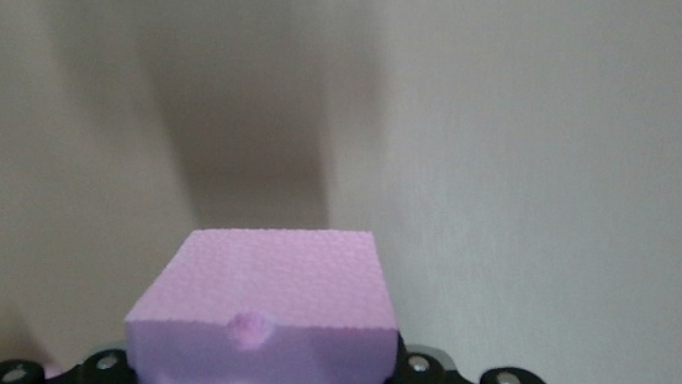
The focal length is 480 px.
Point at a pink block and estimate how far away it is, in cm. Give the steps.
Pixel: (262, 338)
Edges: (127, 336), (396, 336)
Size in the image = 396 - 127 = 269 px
Real size: about 6.6 cm
Distance = focal length * real size / size in the image = 480 * 6.6 / 269 = 11.8 cm
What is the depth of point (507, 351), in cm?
24.0
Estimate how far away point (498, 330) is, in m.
0.237
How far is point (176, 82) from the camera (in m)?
0.218
